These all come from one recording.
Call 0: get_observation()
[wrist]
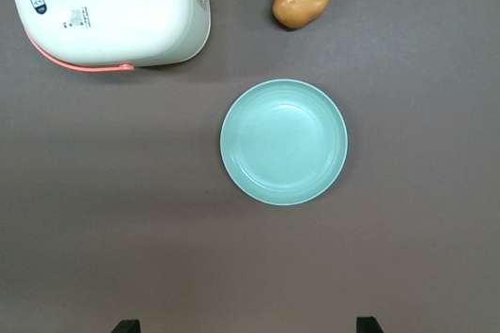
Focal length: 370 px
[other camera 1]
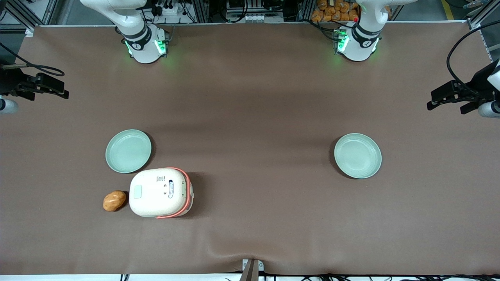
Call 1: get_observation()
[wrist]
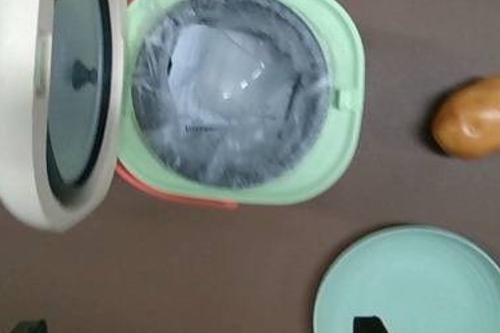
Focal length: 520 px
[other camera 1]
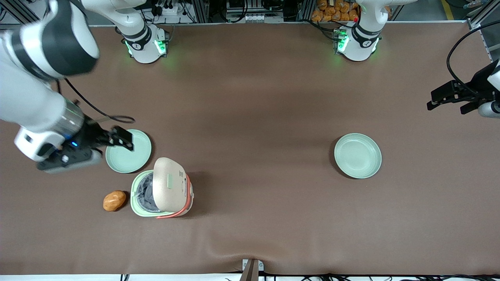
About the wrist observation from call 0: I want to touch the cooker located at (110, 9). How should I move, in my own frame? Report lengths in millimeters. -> Move the gripper 161 mm to the left, 209 mm up and 245 mm forward.
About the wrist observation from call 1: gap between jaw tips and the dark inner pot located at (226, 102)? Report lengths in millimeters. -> Close to 214 mm.
